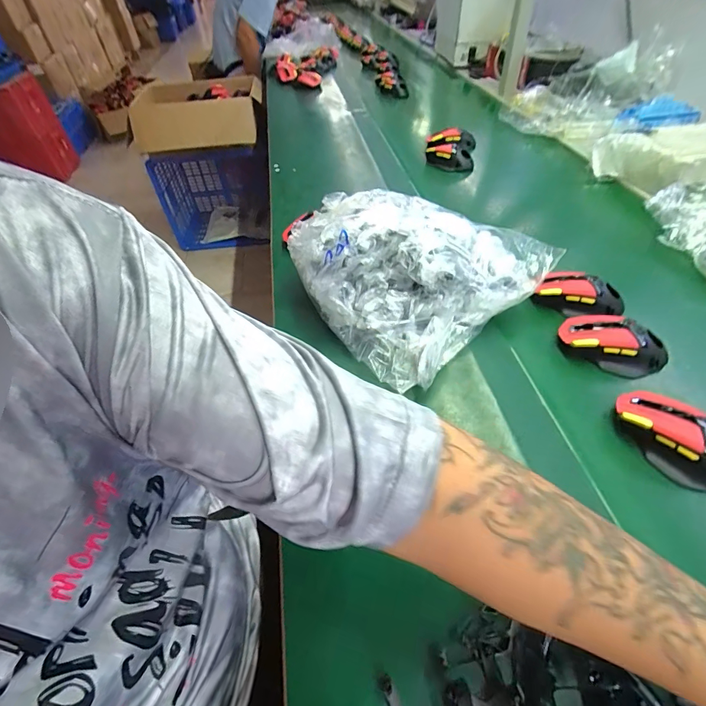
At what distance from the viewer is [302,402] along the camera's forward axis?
0.679ft

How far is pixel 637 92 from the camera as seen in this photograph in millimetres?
843

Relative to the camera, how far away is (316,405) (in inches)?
8.24

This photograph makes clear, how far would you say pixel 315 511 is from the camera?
207mm

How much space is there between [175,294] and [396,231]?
36.4cm

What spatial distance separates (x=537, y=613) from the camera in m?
0.21

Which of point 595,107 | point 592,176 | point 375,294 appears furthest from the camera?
point 595,107

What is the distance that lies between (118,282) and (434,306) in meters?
0.37

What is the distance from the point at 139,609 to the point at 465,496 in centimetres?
24.1

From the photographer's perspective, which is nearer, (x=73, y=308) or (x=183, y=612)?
(x=73, y=308)

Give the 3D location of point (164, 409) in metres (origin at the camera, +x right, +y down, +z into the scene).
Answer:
(-0.094, 0.028, 0.190)

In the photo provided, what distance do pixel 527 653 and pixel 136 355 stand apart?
330 millimetres

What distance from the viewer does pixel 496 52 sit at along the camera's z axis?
108.7cm

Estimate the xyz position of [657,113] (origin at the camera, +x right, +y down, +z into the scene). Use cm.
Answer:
(60.1, -47.3, 75.3)

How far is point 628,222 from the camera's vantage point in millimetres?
655

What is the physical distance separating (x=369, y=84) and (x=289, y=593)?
1.50 m

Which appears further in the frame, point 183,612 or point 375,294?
point 375,294

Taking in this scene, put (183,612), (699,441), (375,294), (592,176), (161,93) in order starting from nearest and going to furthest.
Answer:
(183,612)
(699,441)
(375,294)
(592,176)
(161,93)

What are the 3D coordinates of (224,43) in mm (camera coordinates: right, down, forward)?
(-562, -1352, 1667)

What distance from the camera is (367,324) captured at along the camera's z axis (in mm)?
479

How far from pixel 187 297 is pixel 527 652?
13.23 inches

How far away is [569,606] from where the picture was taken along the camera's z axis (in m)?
0.20

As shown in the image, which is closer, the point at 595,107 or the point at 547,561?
the point at 547,561
